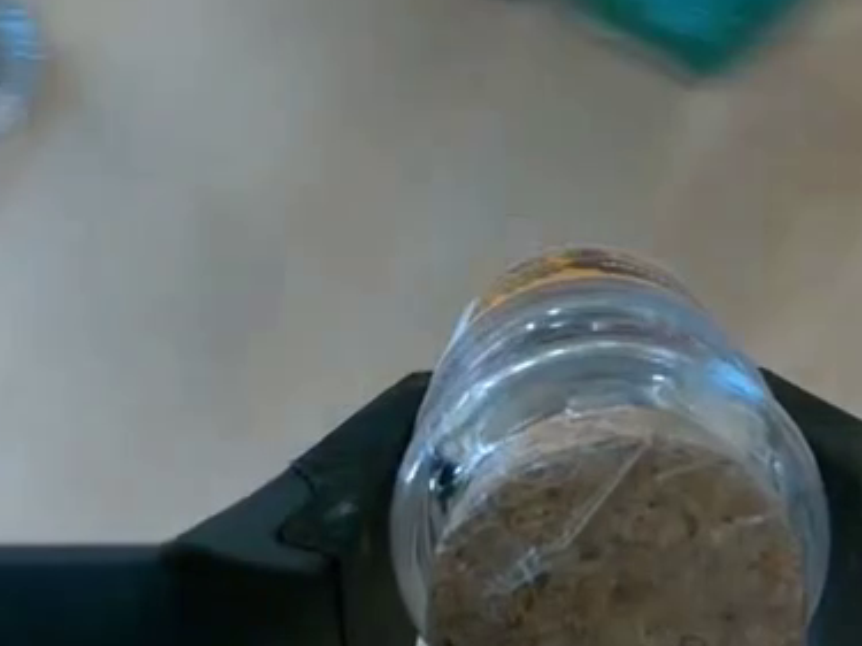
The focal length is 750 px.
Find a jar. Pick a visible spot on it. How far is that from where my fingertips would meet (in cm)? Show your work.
Where the fingertips would meet: at (579, 403), depth: about 11.0 cm
Jar: at (610, 504), depth: about 6.3 cm
Forward = object depth - fingertip depth = 6.3 - 11.0 = -4.7 cm
Right of the fingertips: about -0.2 cm
Down from the fingertips: about 0.0 cm
Straight-line distance = sqrt(forward^2 + right^2 + down^2) = sqrt((-4.7)^2 + (-0.2)^2 + 0.0^2) = 4.7 cm
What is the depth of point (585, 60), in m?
0.197
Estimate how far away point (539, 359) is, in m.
0.077
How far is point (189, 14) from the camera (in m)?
0.178
